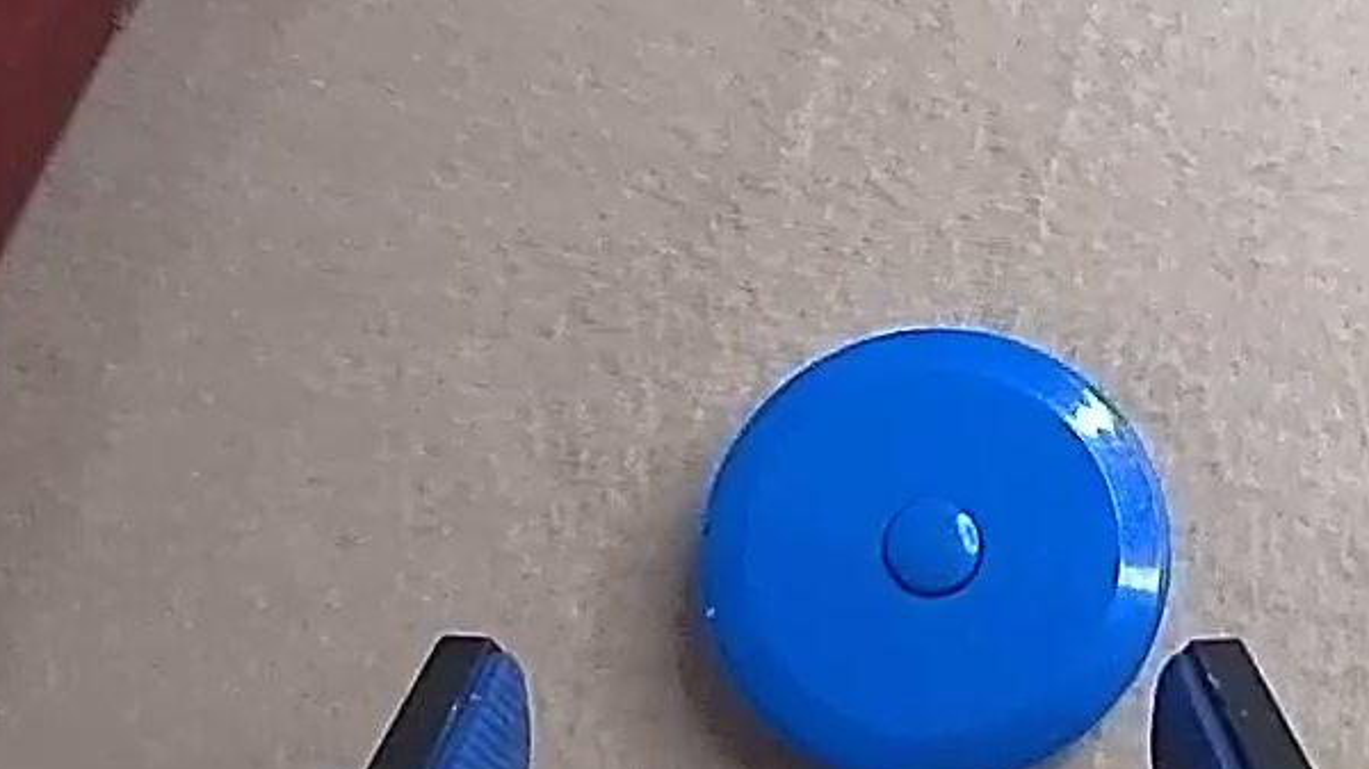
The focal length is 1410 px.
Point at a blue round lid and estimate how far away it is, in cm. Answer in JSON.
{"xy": [936, 537], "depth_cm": 14.4}
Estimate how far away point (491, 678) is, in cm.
11.1
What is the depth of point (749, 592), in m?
0.145
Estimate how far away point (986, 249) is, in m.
0.170
